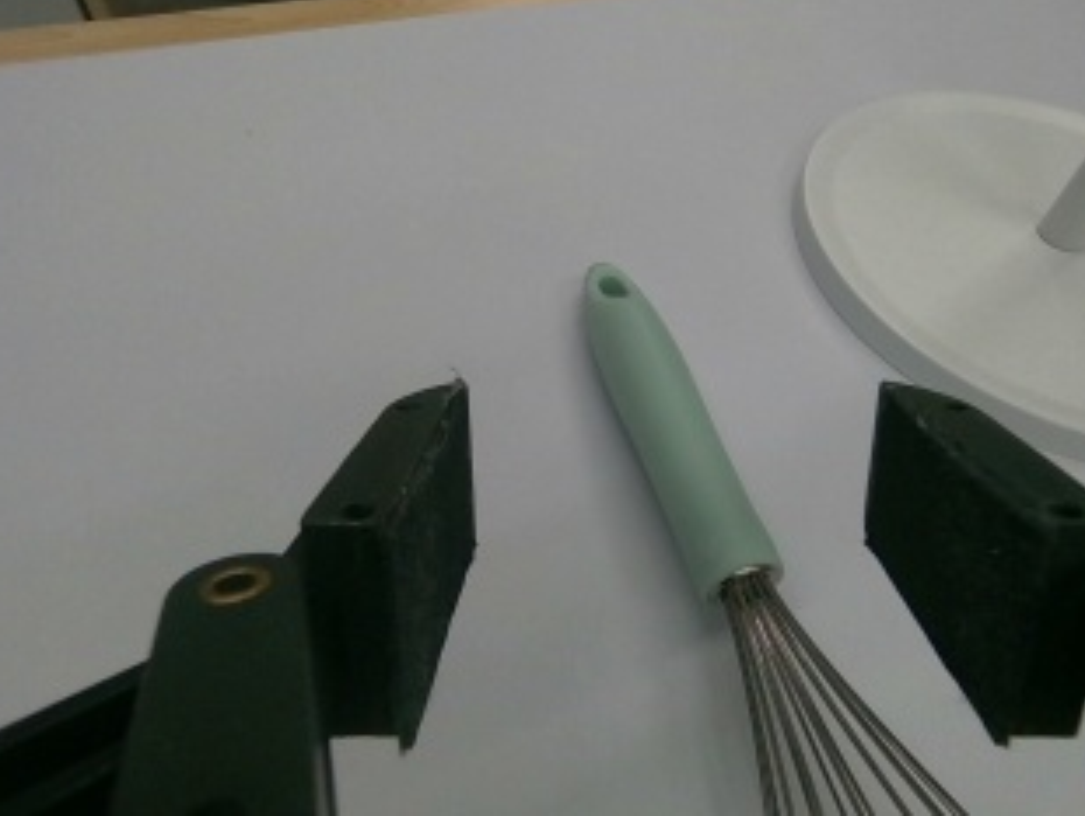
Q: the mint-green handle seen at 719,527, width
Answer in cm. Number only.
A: 2.2
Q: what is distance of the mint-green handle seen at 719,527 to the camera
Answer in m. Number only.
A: 0.183
